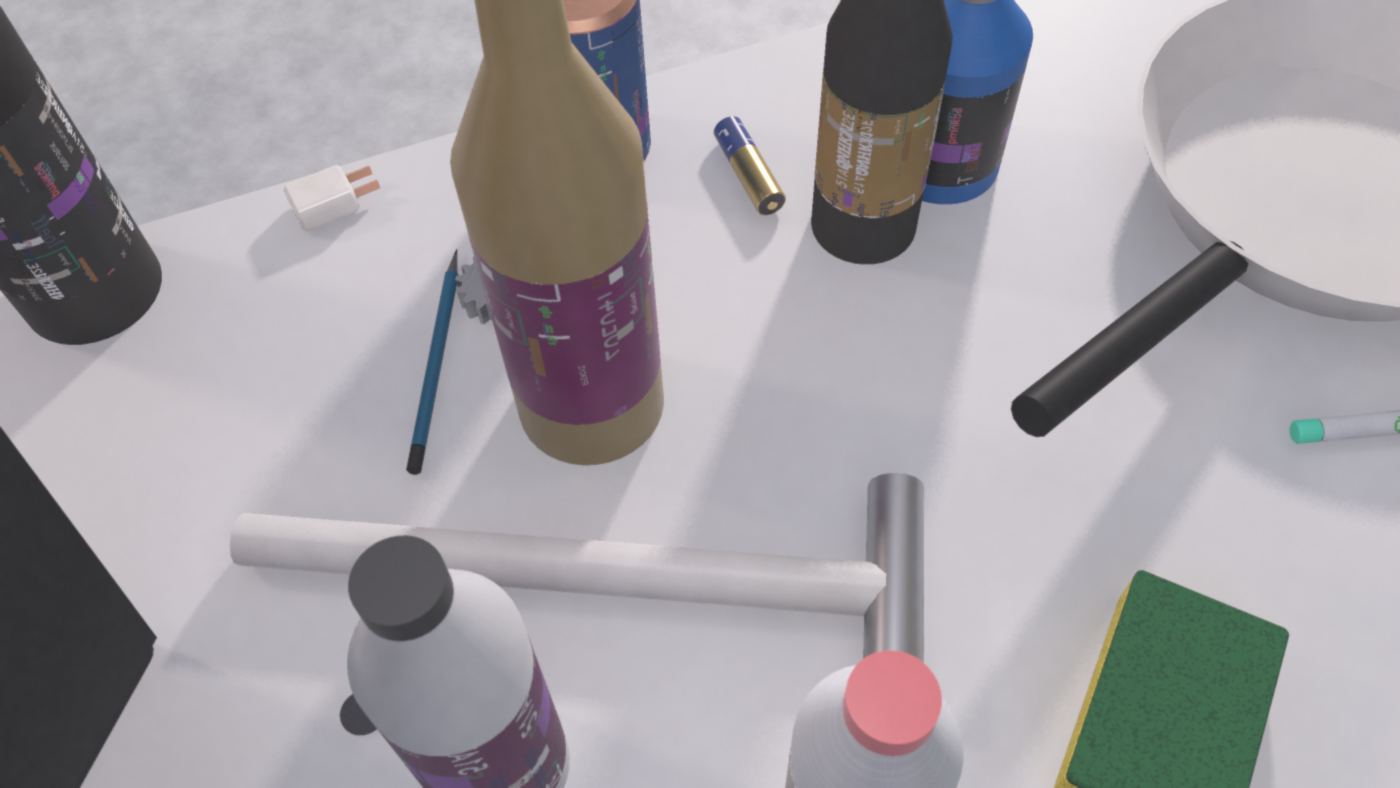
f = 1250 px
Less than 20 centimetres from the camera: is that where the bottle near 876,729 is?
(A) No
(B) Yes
(A) No
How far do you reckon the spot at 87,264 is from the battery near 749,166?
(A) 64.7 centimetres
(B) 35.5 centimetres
(B) 35.5 centimetres
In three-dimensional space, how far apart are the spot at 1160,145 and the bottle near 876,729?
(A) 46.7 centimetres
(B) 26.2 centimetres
(A) 46.7 centimetres
